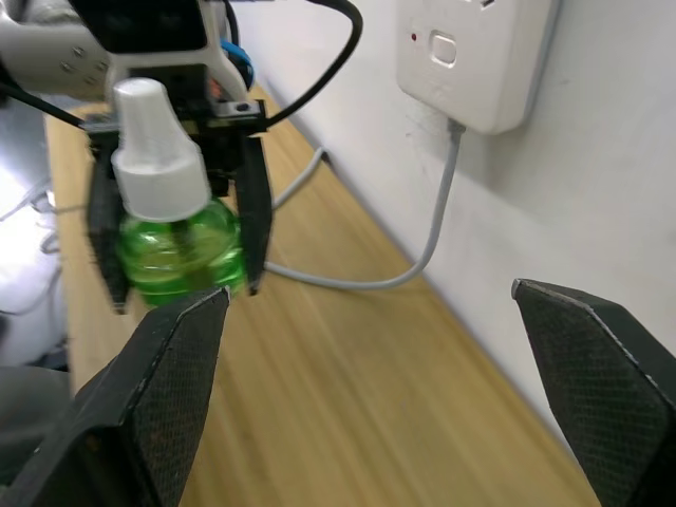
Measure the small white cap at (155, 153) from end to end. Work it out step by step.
Physical span ≈ 4.5 cm
Opposite edges: (134, 78), (174, 220)
Apparent span = √((174 − 134)² + (220 − 78)²) = 148 px
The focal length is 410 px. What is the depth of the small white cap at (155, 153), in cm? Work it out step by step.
Distance = focal length × physical span / apparent span = 410 × 4.5 / 148 = 12.5 cm
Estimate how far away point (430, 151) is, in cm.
30.8
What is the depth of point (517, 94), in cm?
20.3
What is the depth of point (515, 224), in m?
0.26
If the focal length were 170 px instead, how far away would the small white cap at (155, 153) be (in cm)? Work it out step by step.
Distance = focal length × physical span / apparent span = 170 × 4.5 / 148 = 5.2 cm
